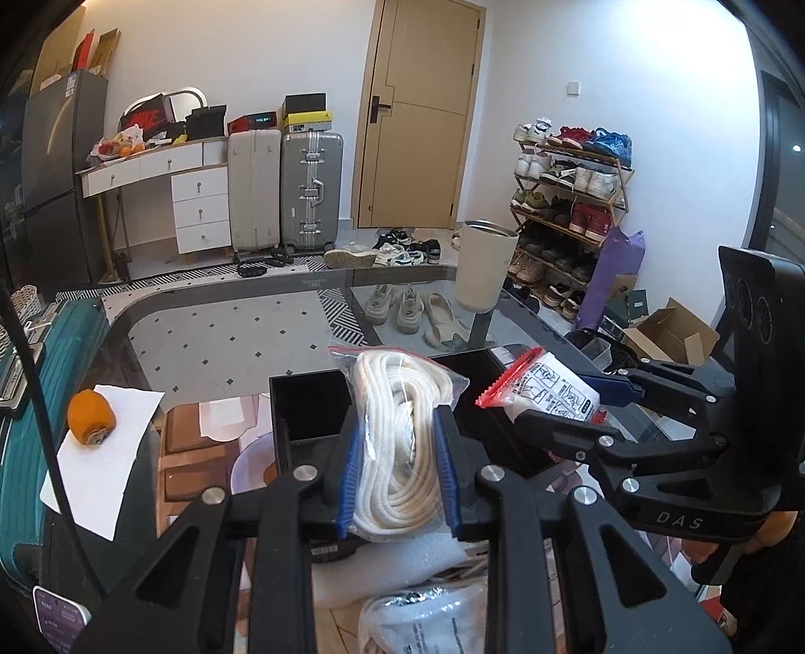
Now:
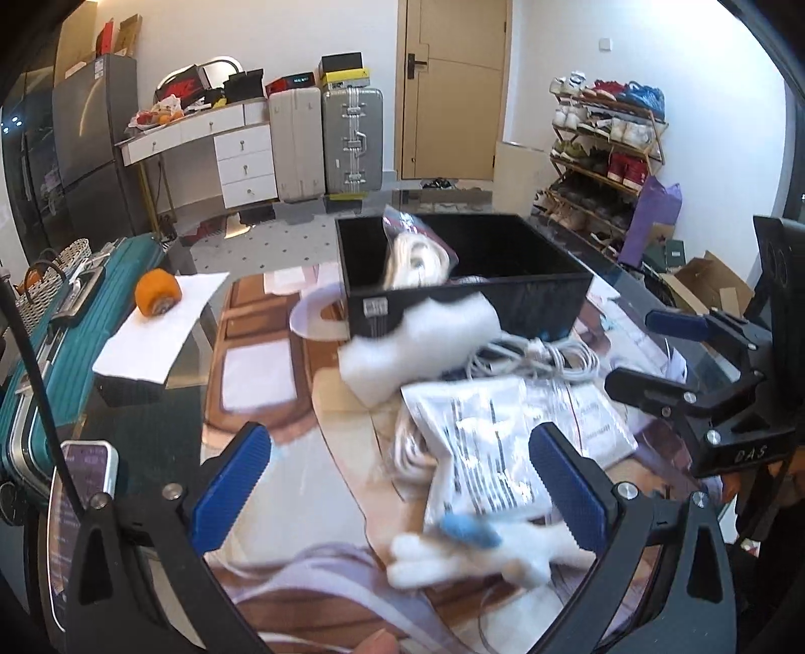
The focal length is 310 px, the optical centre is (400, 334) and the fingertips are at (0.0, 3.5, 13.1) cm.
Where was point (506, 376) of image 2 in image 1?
[472, 580]
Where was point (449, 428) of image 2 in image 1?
[411, 646]
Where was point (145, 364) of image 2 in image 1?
[90, 513]
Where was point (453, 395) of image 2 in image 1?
[415, 619]
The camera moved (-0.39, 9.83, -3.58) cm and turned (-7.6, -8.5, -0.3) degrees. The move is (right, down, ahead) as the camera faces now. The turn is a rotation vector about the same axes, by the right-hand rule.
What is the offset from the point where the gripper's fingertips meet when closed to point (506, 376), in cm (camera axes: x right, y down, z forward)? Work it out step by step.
Match in image 1: (472, 580)
Lens distortion: too large to triangulate
Depth ≈ 18.8 cm
Right of the camera ≈ 6.8 cm
Down from the camera ≈ 2.6 cm
Offset = (right, down, depth) - fingertips = (6.8, 2.6, 18.8) - (0.0, 3.5, 13.1) = (6.8, -0.9, 5.7) cm
Would the fingertips close on that exact spot? no
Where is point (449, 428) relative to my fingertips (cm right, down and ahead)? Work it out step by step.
Match in image 1: (411, 646)
Lens distortion: too large to triangulate
Depth ≈ 14.9 cm
Right of the camera ≈ 2.5 cm
Down from the camera ≈ 4.7 cm
Offset = (right, down, depth) - fingertips = (2.5, 4.7, 14.9) - (0.0, 3.5, 13.1) = (2.5, 1.2, 1.8) cm
Would the fingertips close on that exact spot? maybe
